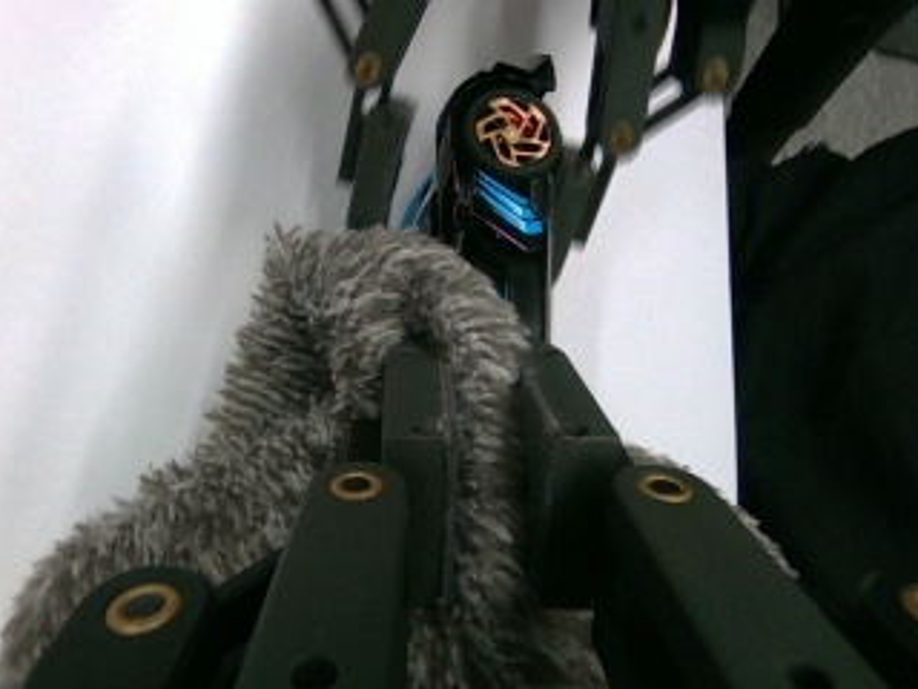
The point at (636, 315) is 0.0 cm above the table.
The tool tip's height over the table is 7.0 cm.
